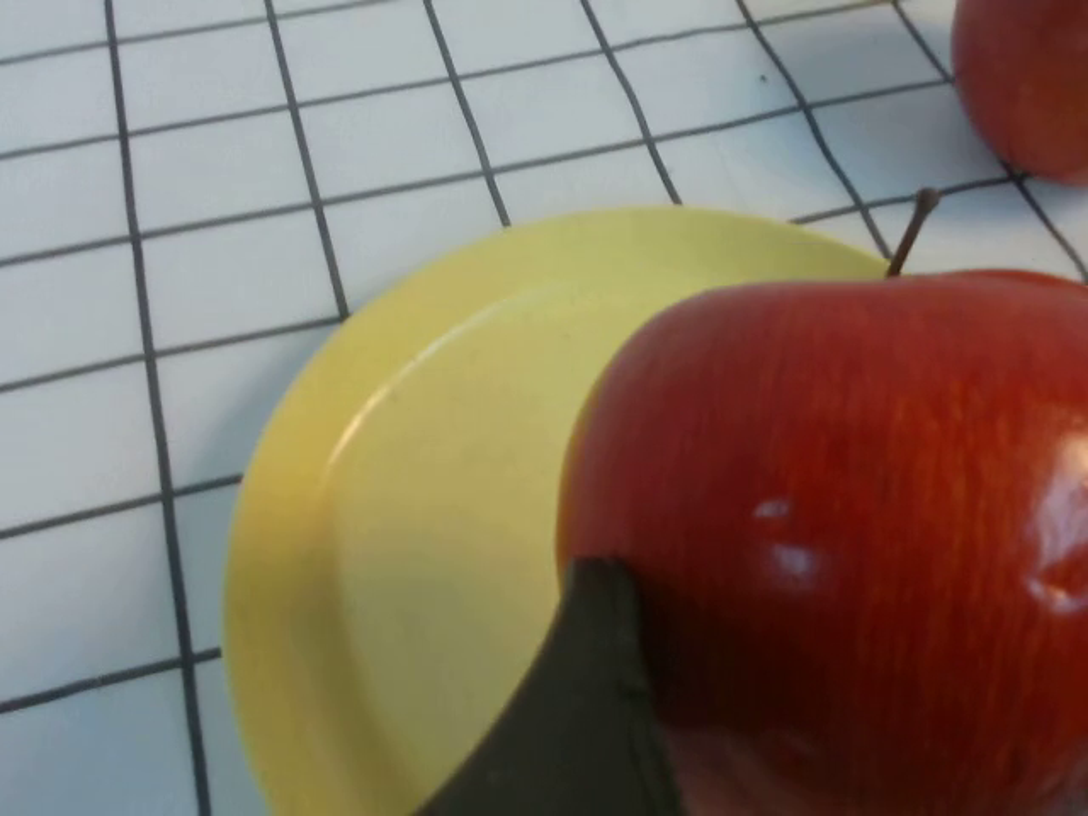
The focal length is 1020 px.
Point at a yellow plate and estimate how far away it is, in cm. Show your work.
Position in the image: (391, 570)
Edges: (242, 727), (689, 209)
Size in pixels = sqrt((689 - 242)**2 + (727 - 209)**2) = 684 px
Real size ~ 15.9 cm
Distance from the camera = focal length * real size / size in pixels = 1020 * 15.9 / 684 = 23.7 cm
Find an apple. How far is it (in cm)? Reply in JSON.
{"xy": [1017, 50], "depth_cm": 25.4}
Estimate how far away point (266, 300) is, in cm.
26.8
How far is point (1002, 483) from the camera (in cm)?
9.0
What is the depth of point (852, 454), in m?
0.09
